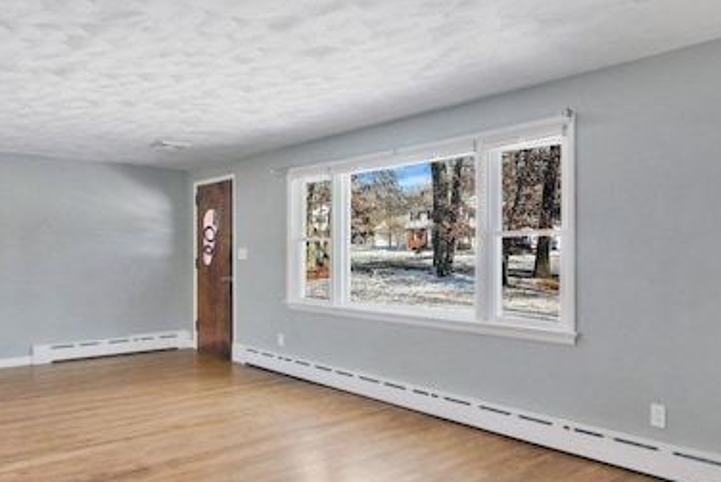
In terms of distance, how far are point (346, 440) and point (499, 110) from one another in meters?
2.45

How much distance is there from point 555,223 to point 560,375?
0.97 meters

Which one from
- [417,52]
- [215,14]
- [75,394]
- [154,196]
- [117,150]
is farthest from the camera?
[154,196]

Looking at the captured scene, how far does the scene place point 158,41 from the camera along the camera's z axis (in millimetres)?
2943

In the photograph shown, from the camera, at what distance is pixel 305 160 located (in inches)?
218

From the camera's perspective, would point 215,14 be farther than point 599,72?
No

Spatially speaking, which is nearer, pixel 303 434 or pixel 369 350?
pixel 303 434

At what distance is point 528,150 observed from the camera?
3.92 meters

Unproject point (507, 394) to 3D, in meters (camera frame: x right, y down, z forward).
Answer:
(0.98, 1.04, 3.84)

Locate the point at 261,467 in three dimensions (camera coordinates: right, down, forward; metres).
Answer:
(-0.57, 1.31, 3.26)

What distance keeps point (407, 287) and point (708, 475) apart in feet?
8.24

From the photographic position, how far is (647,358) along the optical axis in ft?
10.5

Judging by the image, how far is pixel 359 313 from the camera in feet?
16.3

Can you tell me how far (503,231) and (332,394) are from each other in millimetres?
2121

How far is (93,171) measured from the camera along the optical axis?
6.63 meters

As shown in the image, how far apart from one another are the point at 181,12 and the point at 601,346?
9.53 feet

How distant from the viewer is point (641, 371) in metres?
3.23

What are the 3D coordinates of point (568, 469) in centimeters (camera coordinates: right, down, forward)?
(119, 131, 325)

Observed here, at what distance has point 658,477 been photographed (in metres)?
3.13

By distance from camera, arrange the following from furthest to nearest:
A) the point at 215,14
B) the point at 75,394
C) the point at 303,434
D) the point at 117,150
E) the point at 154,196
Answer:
the point at 154,196
the point at 117,150
the point at 75,394
the point at 303,434
the point at 215,14

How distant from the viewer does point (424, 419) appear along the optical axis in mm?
4223

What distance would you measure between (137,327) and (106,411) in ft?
8.83

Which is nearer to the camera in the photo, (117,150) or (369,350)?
(369,350)
